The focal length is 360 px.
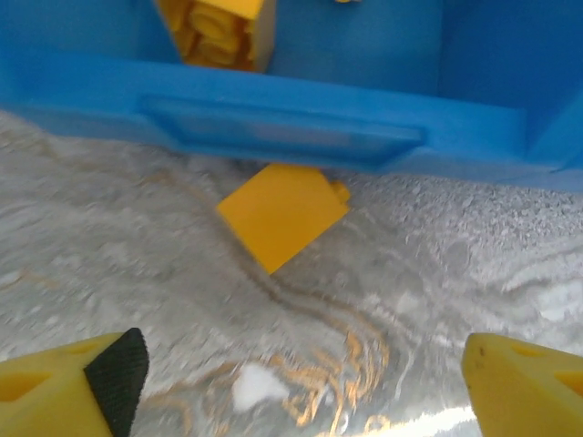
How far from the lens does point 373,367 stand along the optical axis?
0.470ft

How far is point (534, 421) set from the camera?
0.068 meters

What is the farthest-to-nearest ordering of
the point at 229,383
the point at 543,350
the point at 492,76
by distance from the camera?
the point at 229,383, the point at 492,76, the point at 543,350

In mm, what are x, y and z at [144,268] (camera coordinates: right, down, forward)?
(-59, 19, 139)

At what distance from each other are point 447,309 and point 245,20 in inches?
5.16

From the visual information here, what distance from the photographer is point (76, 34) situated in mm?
103

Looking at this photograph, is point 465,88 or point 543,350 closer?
point 543,350

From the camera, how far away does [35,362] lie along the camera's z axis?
0.237 feet

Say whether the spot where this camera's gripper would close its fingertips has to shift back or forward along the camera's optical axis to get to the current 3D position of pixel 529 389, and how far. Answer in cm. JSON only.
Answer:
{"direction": "back", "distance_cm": 2.4}

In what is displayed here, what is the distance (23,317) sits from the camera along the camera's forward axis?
0.135 m

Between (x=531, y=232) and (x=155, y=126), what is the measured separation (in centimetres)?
15.3

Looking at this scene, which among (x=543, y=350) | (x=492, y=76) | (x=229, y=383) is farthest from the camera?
(x=229, y=383)

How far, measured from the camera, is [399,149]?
10.2cm

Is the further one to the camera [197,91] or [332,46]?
[332,46]

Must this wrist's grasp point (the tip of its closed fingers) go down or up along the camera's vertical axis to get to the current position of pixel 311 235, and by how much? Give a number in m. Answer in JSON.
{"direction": "up", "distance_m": 0.029}

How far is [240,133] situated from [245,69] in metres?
0.040

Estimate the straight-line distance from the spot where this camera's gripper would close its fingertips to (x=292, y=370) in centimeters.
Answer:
5.4

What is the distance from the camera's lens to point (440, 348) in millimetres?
146

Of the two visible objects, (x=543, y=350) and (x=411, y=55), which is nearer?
(x=543, y=350)

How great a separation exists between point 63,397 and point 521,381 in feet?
0.293

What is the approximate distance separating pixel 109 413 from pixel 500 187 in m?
0.160

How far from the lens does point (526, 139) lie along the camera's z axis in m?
0.094

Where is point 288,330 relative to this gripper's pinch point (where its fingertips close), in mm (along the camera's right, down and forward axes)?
(-4, 9, 49)

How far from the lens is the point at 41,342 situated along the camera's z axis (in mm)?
135

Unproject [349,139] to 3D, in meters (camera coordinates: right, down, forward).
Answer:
(0.015, -0.022, 0.099)

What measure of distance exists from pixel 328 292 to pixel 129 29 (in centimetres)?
12.8

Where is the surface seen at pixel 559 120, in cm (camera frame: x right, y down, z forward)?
(6.3, -2.3, 8.4)
